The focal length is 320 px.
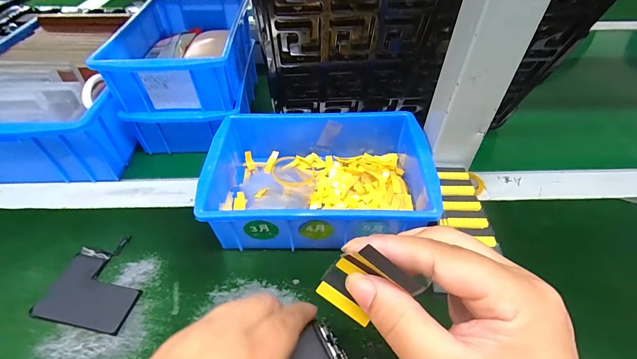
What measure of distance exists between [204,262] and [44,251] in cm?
15.0

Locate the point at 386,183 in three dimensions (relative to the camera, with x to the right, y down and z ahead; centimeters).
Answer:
(6.5, 0.4, 30.7)

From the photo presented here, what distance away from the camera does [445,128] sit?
10.63 inches

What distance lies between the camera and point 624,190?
34.2cm

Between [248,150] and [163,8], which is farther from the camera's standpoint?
[163,8]

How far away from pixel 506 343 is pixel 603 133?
181.8 cm

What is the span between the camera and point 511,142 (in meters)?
1.758

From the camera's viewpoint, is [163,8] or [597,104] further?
[597,104]

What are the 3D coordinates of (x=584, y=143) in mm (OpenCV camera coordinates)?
(1266, -170, 1522)

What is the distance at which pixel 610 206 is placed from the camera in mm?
329

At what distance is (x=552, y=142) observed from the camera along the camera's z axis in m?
1.638

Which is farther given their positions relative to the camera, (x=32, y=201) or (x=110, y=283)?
(x=32, y=201)

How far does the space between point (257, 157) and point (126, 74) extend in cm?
15.1

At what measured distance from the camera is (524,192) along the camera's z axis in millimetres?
343

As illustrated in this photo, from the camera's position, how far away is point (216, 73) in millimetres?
314

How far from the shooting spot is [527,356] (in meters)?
0.112

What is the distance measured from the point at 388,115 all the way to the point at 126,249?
0.937 ft

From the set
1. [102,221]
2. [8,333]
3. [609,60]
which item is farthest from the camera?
[609,60]

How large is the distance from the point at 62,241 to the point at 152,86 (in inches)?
6.74

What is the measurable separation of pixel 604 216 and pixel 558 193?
43 mm

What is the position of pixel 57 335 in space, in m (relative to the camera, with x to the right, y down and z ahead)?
(-0.201, 0.120, 0.247)

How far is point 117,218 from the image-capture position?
325 mm

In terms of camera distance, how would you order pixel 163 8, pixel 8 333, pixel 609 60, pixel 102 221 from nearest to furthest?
1. pixel 8 333
2. pixel 102 221
3. pixel 163 8
4. pixel 609 60
